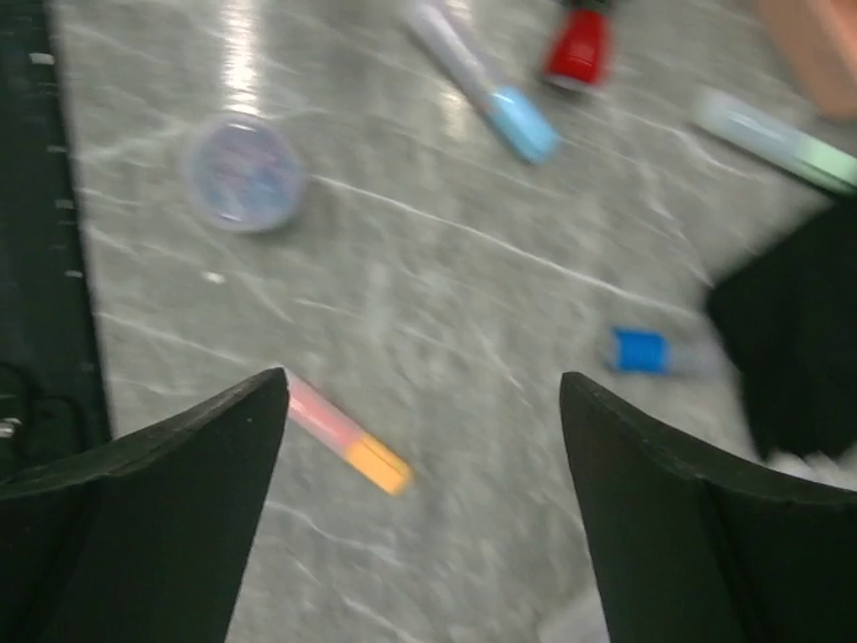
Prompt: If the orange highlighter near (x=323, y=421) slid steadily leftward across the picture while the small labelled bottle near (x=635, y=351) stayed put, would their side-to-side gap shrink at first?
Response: no

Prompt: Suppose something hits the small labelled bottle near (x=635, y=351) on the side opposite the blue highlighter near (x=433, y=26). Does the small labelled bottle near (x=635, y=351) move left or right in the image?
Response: left

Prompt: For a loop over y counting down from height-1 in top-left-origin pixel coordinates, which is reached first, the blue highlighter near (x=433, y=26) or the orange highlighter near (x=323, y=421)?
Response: the orange highlighter

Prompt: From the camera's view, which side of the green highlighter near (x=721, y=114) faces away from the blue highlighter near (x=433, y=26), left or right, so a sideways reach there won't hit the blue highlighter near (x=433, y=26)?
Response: right

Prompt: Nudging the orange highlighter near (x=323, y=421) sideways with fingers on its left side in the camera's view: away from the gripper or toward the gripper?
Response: toward the gripper

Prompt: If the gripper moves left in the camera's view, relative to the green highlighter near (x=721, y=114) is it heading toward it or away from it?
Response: away from it

